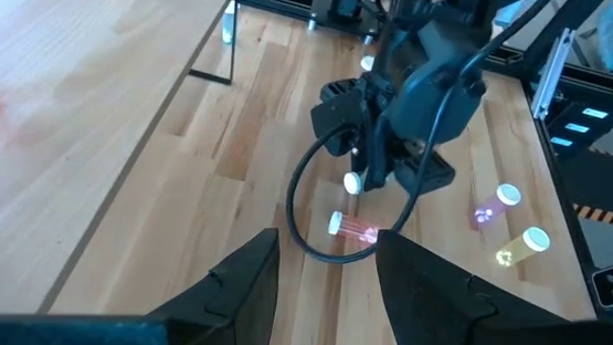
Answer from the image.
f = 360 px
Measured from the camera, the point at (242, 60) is 567 mm away.
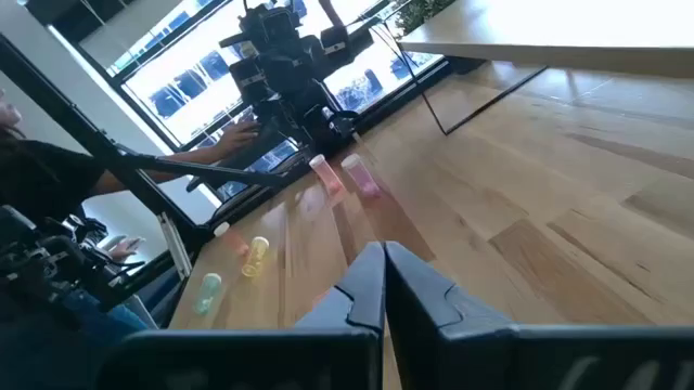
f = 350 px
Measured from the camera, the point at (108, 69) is 3150 mm away.
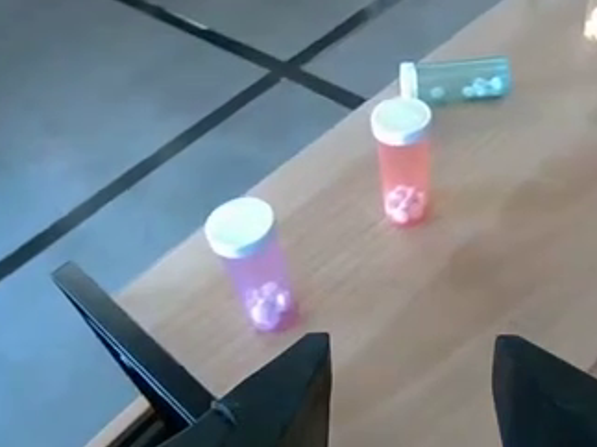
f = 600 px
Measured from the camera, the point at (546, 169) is 307 mm away.
